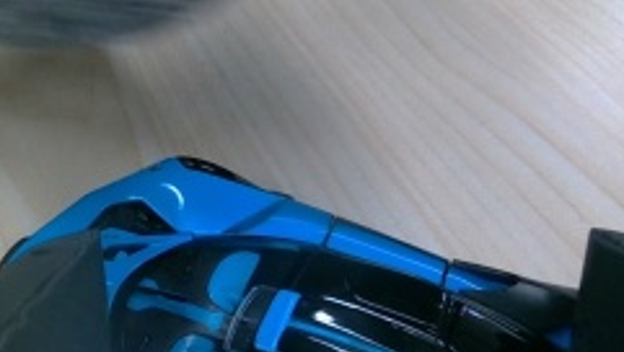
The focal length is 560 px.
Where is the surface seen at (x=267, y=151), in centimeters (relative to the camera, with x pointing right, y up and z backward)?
(-1.2, 0.7, -15.8)

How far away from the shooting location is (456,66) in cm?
18.3

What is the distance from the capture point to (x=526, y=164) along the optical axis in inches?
6.21

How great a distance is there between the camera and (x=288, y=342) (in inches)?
3.35

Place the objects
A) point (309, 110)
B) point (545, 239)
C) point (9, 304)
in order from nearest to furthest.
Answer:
point (9, 304)
point (545, 239)
point (309, 110)

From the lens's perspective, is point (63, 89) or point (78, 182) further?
point (63, 89)

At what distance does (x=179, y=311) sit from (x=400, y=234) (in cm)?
6.4

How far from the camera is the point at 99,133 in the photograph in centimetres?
16.0

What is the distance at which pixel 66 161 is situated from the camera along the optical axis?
0.153 metres

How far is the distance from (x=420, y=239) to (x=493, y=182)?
0.029m

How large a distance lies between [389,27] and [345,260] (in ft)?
0.369

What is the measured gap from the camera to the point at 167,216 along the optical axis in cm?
11.3

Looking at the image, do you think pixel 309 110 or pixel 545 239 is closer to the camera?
pixel 545 239

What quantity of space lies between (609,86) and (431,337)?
12.8 cm

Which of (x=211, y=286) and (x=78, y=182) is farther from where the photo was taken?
(x=78, y=182)

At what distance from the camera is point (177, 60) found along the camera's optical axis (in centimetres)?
18.0

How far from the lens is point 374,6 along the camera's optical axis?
201 mm

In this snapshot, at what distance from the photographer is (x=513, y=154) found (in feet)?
0.526

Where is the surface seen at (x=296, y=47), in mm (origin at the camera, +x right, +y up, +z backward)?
(-5, 41, -186)

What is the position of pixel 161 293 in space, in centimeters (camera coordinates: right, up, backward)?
(-2.8, -2.2, -10.1)

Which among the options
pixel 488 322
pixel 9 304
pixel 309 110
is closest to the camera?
pixel 9 304

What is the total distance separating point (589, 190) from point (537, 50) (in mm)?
58

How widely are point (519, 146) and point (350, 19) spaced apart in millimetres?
72
